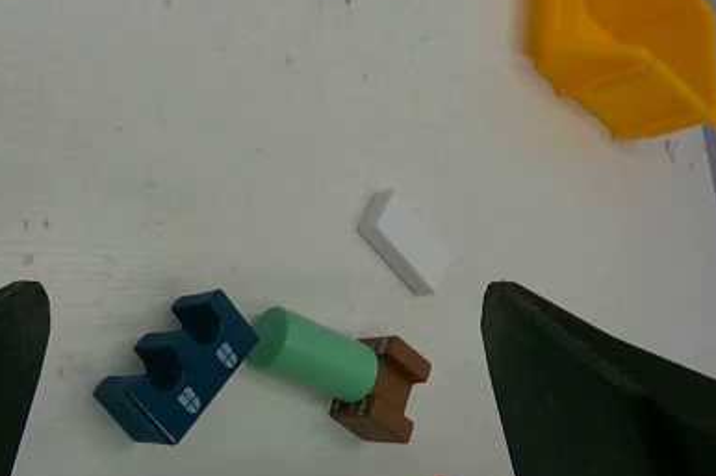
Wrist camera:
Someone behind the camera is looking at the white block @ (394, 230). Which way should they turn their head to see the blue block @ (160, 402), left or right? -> left
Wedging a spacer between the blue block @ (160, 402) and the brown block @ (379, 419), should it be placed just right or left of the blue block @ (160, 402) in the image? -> right
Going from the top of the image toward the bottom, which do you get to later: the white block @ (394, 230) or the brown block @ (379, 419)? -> the brown block
